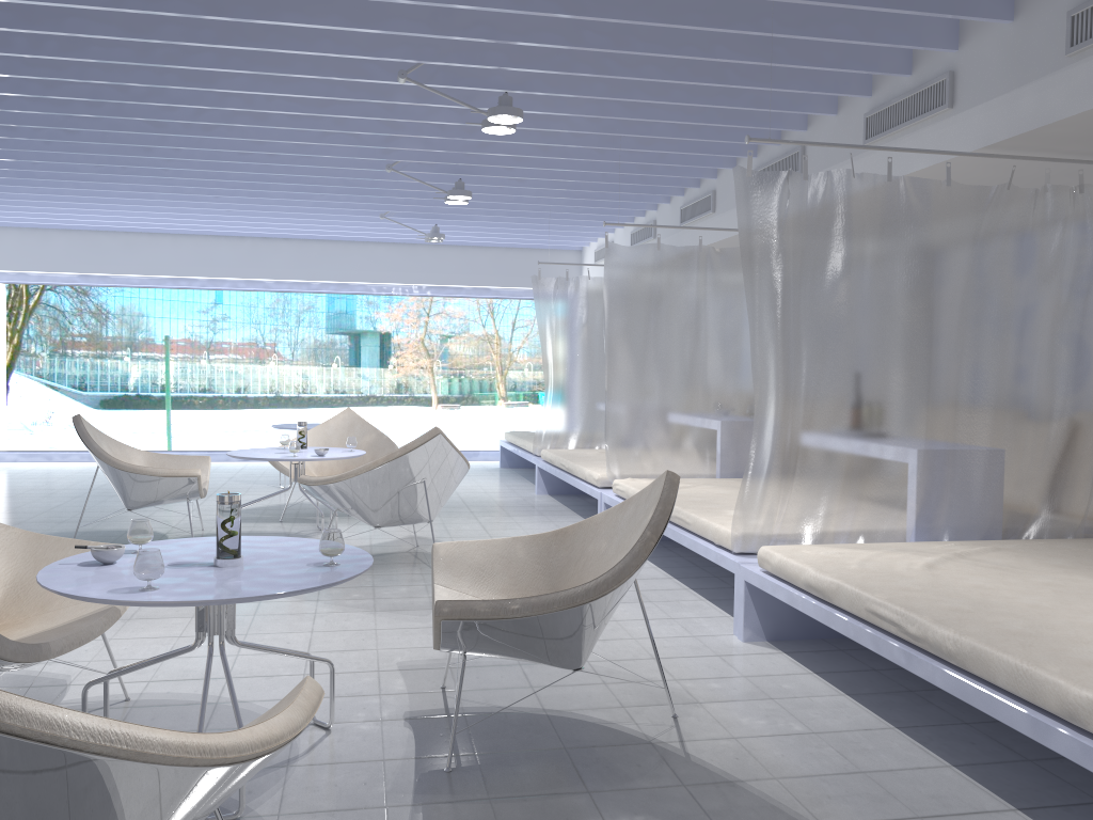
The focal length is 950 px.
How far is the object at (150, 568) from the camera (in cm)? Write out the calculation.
Endpoints: (148, 548), (148, 590)
Actual span ≈ 9.7 cm
Span in pixels = 590 - 548 = 42 px
Depth = focal length · actual span / span in pixels = 950 · 9.7 / 42 = 219.4 cm
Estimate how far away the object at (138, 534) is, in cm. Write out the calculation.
Endpoints: (138, 518), (138, 551)
Actual span ≈ 9.1 cm
Span in pixels = 551 - 518 = 33 px
Depth = focal length · actual span / span in pixels = 950 · 9.1 / 33 = 262.0 cm
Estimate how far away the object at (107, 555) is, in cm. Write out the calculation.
Endpoints: (90, 552), (124, 552)
Actual span ≈ 8.8 cm
Span in pixels = 124 - 90 = 34 px
Depth = focal length · actual span / span in pixels = 950 · 8.8 / 34 = 245.9 cm
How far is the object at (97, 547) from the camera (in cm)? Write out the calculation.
Endpoints: (74, 547), (121, 547)
Actual span ≈ 12.3 cm
Span in pixels = 121 - 74 = 47 px
Depth = focal length · actual span / span in pixels = 950 · 12.3 / 47 = 248.6 cm
